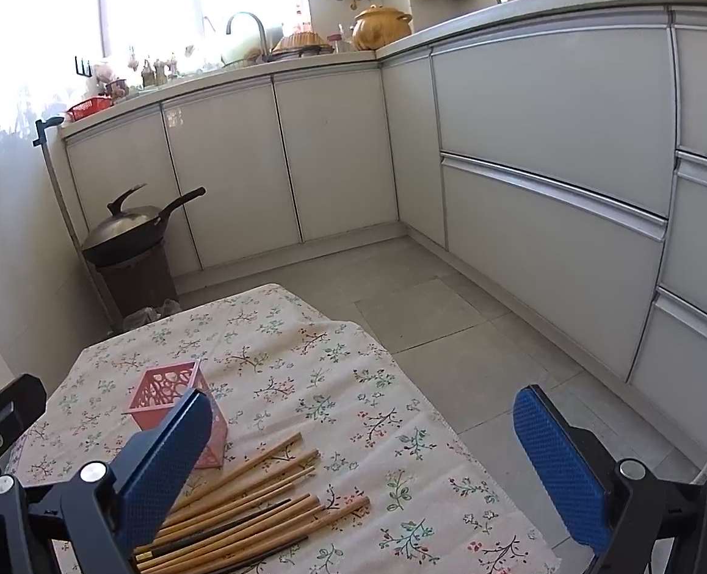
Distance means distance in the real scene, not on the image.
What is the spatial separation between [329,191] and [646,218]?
3.735 feet

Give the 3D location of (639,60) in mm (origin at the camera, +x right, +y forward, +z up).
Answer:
(420, 356, 339)

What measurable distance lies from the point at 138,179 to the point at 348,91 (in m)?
0.832

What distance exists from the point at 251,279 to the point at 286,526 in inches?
48.12

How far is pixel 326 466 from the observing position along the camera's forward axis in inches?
14.12

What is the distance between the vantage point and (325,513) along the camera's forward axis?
1.014 feet

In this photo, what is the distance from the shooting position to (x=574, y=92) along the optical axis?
20.15 inches

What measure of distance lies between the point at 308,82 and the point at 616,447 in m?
1.405

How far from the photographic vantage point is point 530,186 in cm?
72.0

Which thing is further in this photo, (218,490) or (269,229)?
(269,229)

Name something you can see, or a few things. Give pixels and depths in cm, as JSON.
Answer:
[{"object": "chopsticks", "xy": [247, 506], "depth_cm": 31.7}, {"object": "holder", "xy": [163, 387], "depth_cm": 38.5}]

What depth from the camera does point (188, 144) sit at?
3.850 feet

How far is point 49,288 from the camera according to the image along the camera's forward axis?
82.9cm

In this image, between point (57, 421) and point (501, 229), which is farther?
point (501, 229)

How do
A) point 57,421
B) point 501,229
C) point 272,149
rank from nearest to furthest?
point 57,421, point 501,229, point 272,149

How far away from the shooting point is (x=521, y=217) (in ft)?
2.581

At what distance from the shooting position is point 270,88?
117.7cm

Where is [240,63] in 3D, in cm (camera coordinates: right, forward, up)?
(-52.0, 143.5, 101.5)
